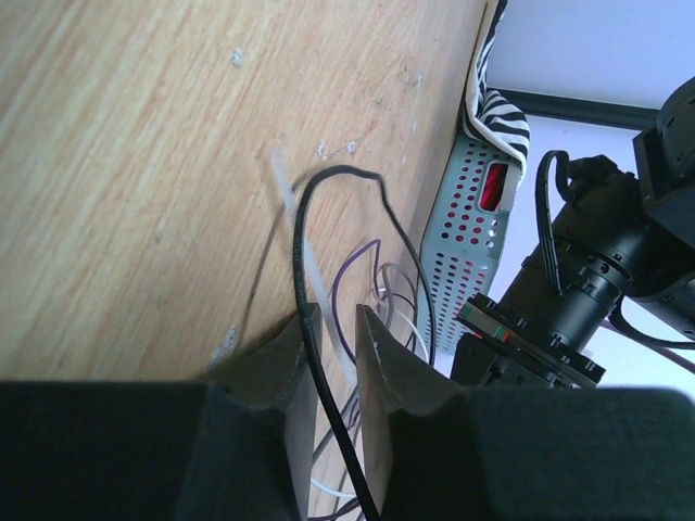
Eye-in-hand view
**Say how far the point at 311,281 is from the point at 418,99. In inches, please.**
About 6.2 in

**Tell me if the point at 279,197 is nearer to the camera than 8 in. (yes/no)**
Yes

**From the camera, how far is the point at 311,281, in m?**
About 0.149 m

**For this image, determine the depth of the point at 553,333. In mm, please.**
About 250 mm

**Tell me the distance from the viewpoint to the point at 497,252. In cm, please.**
About 43.5 cm

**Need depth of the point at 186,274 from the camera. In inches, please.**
About 3.2 in

